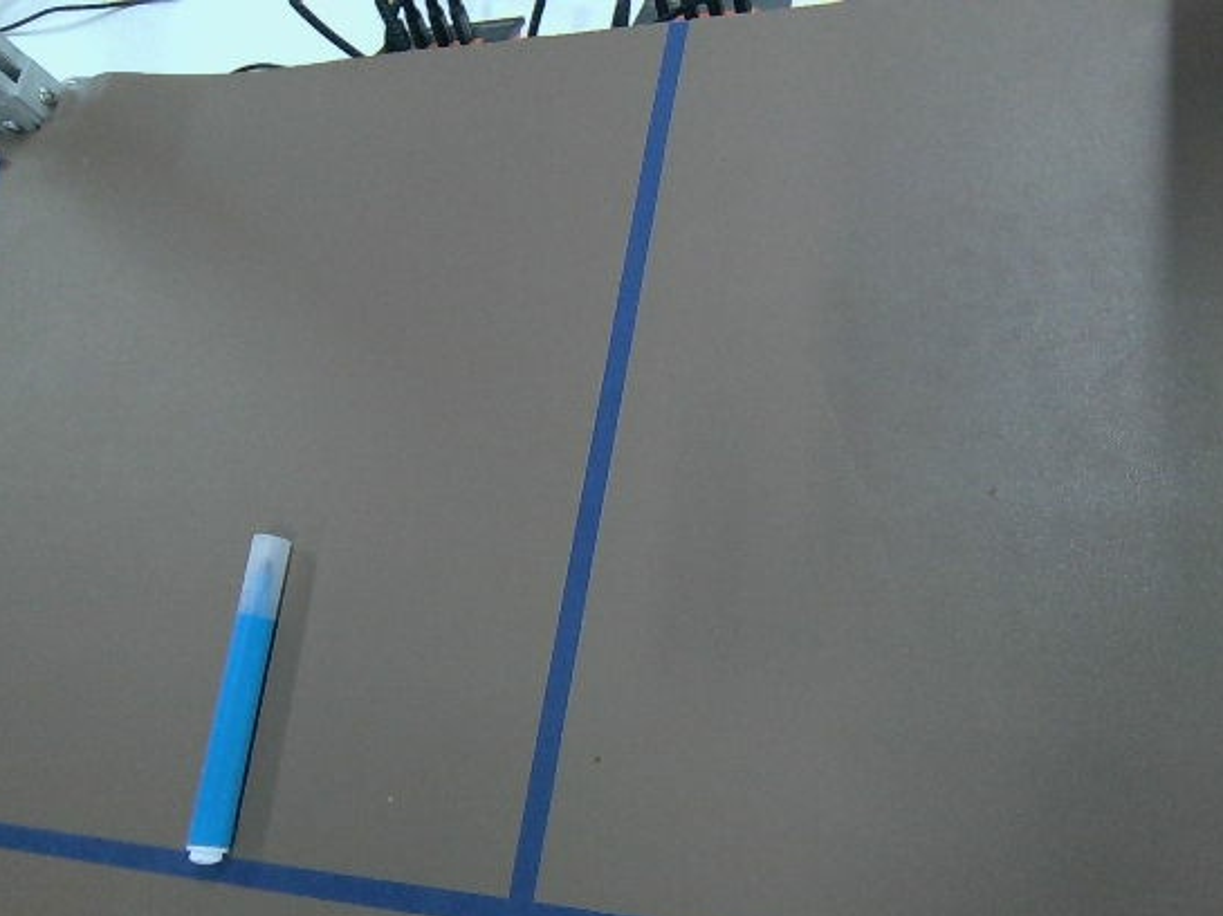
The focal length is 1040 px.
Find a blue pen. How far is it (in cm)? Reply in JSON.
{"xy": [234, 719], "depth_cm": 41.7}
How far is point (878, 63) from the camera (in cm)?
45.2
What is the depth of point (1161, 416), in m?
0.37
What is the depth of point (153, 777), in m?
0.43
